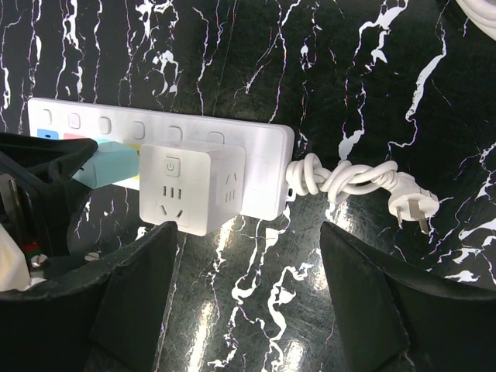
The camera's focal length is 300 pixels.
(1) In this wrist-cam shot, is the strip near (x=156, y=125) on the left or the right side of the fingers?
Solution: left
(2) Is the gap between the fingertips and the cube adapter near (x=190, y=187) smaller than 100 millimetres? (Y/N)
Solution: Y
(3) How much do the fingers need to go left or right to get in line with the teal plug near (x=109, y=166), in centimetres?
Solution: left by 11.4 centimetres
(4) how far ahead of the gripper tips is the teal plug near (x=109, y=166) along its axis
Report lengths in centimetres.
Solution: 9.3 centimetres
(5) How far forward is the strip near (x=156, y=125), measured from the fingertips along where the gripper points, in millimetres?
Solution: 143 millimetres
